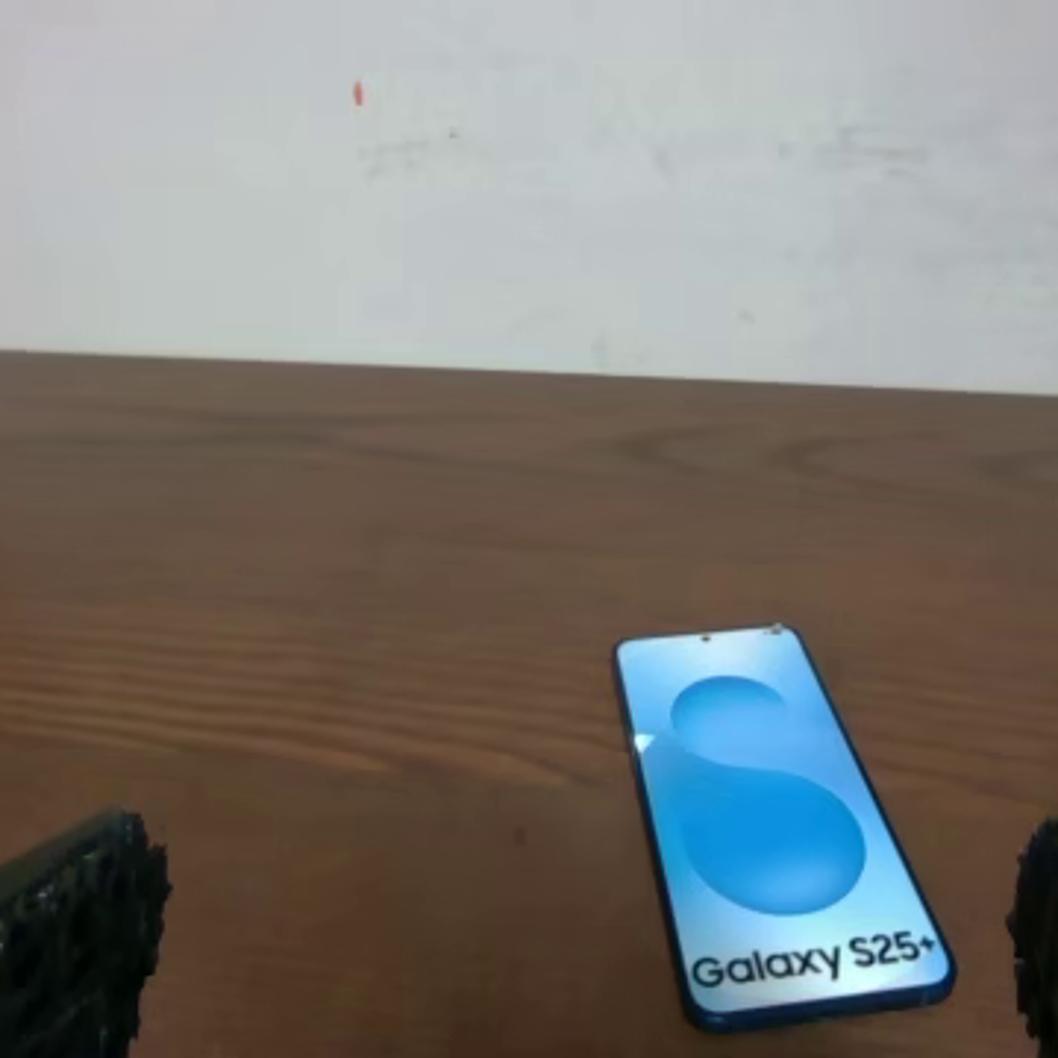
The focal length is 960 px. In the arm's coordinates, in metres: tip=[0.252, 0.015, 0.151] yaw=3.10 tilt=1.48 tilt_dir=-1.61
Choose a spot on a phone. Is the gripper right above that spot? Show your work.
Phone: pixel (809, 941)
Going straight down, the gripper lands: below the image
Error right in the image: about 0.062 m
Error up in the image: about 0.101 m
Image right, in the arm's axes = (cos(yaw), sin(yaw)) = (cos(3.10), sin(3.10)) = (-0.999, 0.042)
Image up, in the arm's axes = (-sin(yaw), cos(yaw)) = (-0.042, -0.999)
Move = error right * image right + error up * image up = 0.062 * (-0.999, 0.042) + 0.101 * (-0.042, -0.999) = (-0.066, -0.098) m
New position = tip + move = (0.252, 0.015) + (-0.066, -0.098) = (0.186, -0.083) m
Distance to move = sqrt((-0.066)^2 + (-0.098)^2) = 0.118 m
Lined up (within 0.02 m)? 0.118 >= 0.02, so no
